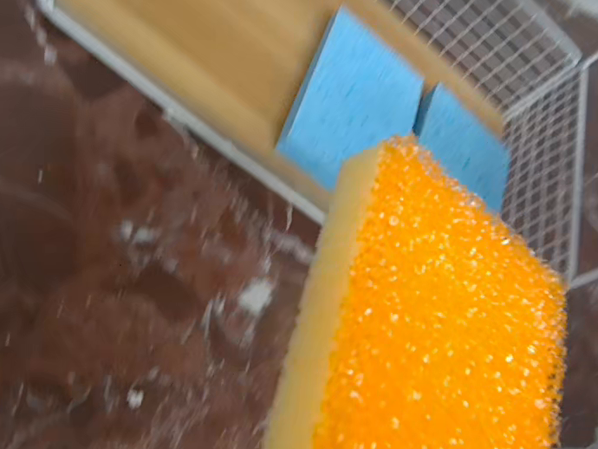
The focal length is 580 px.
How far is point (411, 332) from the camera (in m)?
0.12
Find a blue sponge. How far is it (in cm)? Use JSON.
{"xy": [463, 144], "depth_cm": 40.4}
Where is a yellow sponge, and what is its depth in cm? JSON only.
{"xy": [411, 437], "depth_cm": 11.0}
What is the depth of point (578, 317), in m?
0.46
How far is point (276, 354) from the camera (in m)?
0.29
